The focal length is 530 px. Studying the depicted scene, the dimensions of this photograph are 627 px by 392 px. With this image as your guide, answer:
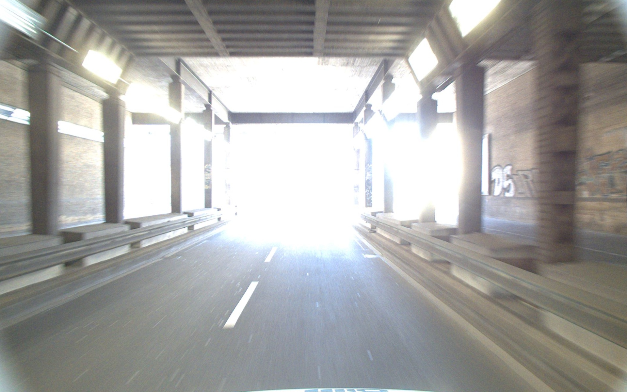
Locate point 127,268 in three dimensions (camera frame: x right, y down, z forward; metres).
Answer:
(-4.02, 1.52, 11.09)

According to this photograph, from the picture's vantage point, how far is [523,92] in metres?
22.2

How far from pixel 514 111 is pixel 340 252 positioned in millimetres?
12849

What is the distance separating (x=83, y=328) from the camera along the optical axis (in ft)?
20.8

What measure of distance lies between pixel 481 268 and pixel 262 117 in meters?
26.6

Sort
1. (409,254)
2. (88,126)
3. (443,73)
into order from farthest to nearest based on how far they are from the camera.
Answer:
(88,126) > (409,254) > (443,73)

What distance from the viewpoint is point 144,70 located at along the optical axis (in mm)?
21245

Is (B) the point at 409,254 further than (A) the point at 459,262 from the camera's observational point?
Yes

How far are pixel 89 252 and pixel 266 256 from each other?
4363 mm

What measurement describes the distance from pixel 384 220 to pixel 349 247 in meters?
1.56

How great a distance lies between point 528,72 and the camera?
21.7 meters

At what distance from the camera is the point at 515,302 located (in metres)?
6.69

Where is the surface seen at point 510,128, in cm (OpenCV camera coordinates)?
(858, -272, 2359)

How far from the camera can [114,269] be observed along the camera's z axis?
10344 mm

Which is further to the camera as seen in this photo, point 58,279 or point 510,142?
point 510,142

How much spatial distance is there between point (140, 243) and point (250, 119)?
20125 millimetres

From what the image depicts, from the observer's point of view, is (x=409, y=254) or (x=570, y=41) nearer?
(x=570, y=41)

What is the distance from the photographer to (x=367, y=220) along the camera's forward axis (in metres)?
21.2

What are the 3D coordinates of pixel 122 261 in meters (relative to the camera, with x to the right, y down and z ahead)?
(-4.13, 1.39, 11.14)

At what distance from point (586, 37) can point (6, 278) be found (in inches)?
312

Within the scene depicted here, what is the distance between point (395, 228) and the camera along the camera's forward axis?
1442 cm

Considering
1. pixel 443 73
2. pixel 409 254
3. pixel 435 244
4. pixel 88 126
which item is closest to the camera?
pixel 435 244

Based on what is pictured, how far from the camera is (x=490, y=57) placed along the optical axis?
386 inches
